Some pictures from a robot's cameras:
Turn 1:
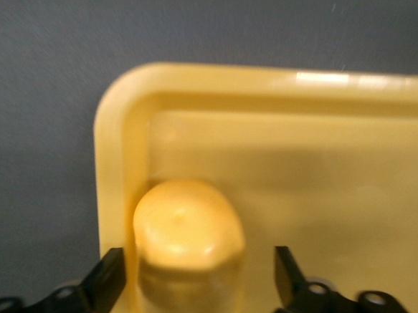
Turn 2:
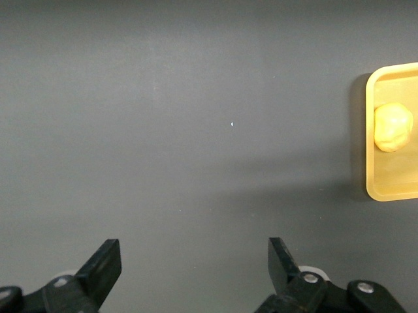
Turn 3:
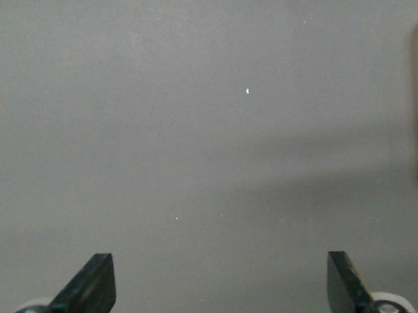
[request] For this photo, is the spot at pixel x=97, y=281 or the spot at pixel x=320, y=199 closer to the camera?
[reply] the spot at pixel x=97, y=281
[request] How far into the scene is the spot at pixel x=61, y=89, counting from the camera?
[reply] 530 mm
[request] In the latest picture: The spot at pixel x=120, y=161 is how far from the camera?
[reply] 548 mm
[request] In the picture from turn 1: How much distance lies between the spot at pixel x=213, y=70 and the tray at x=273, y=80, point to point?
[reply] 35 mm
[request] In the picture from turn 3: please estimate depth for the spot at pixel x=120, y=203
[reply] 564 mm
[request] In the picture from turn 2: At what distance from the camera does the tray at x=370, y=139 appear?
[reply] 491 mm
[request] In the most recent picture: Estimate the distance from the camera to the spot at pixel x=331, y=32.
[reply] 482 mm
